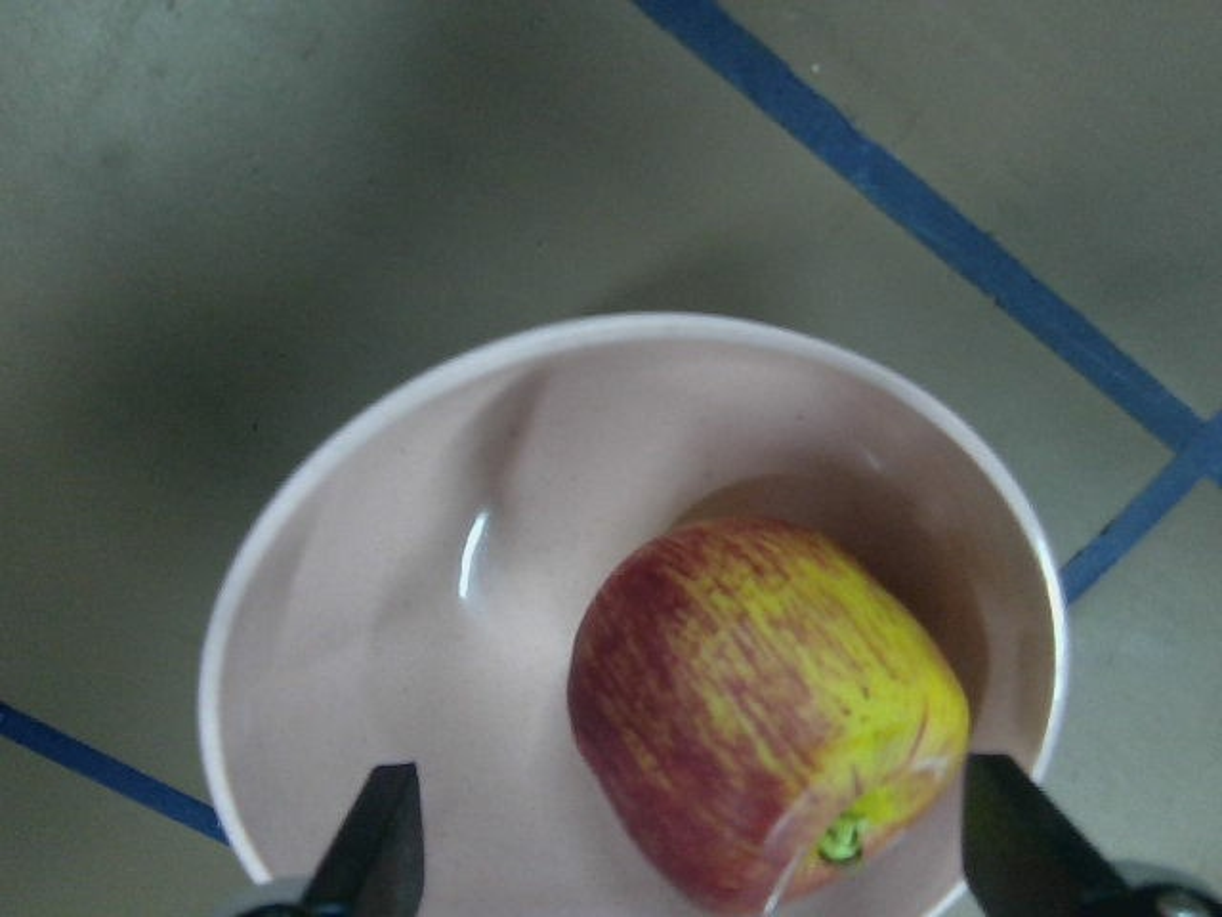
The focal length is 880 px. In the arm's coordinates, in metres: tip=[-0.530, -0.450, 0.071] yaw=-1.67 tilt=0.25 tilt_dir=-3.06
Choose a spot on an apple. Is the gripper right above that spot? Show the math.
Apple: pixel (764, 707)
Where the gripper would land: (684, 778)
Offset right in the image ≈ 0.014 m
Offset up in the image ≈ 0.015 m
Image right, in the arm's axes = (cos(yaw), sin(yaw)) = (cos(-1.67), sin(-1.67)) = (-0.099, -0.995)
Image up, in the arm's axes = (-sin(yaw), cos(yaw)) = (0.995, -0.099)
Move = offset right * image right + offset up * image up = 0.014 * (-0.099, -0.995) + 0.015 * (0.995, -0.099) = (0.014, -0.015) m
New position = tip + move = (-0.530, -0.450) + (0.014, -0.015) = (-0.516, -0.465) m
Distance to move = sqrt(0.014^2 + (-0.015)^2) = 0.021 m
Lined up (within 0.02 m)? 0.021 >= 0.02, so no
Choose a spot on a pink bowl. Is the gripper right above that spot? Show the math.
Pink bowl: pixel (380, 631)
Where the gripper would land: (684, 778)
Offset right in the image ≈ -0.063 m
Offset up in the image ≈ 0.006 m
Image right, in the arm's axes = (cos(yaw), sin(yaw)) = (cos(-1.67), sin(-1.67)) = (-0.099, -0.995)
Image up, in the arm's axes = (-sin(yaw), cos(yaw)) = (0.995, -0.099)
Move = offset right * image right + offset up * image up = -0.063 * (-0.099, -0.995) + 0.006 * (0.995, -0.099) = (0.012, 0.062) m
New position = tip + move = (-0.530, -0.450) + (0.012, 0.062) = (-0.518, -0.388) m
Distance to move = sqrt(0.012^2 + 0.062^2) = 0.063 m
Lined up (within 0.02 m)? 0.063 >= 0.02, so no
